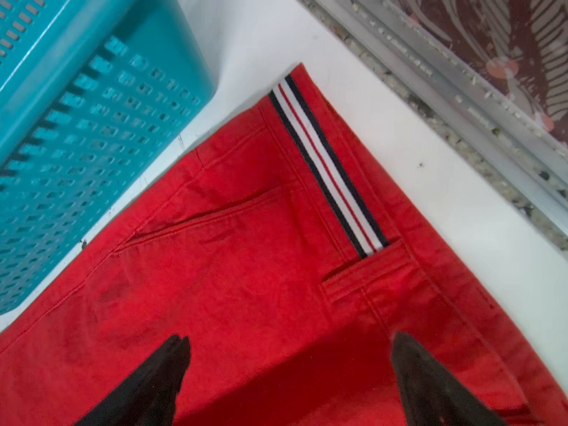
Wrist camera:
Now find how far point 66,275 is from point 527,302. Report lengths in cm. Approx. 33.7cm.
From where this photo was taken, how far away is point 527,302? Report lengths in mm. Approx. 129mm.
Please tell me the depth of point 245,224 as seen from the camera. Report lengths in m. Approx. 0.172m.
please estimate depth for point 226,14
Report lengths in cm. Approx. 19.8cm.
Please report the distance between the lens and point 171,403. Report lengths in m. Approx. 0.086m.
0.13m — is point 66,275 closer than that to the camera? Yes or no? No.
